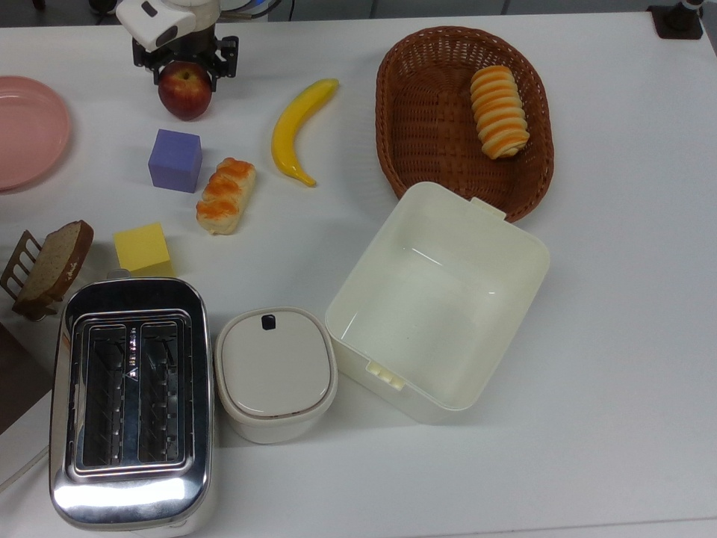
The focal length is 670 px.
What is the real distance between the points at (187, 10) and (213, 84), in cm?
20.0
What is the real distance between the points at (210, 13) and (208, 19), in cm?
1.0
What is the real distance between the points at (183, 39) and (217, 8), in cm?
6.2
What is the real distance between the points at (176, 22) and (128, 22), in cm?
5.7
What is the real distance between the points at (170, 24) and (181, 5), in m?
0.024
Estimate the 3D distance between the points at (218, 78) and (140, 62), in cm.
11.1
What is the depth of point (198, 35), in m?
0.840
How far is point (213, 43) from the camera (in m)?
0.896
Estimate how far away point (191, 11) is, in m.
0.783
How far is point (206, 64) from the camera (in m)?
0.923
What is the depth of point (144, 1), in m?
0.785
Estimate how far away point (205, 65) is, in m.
0.926
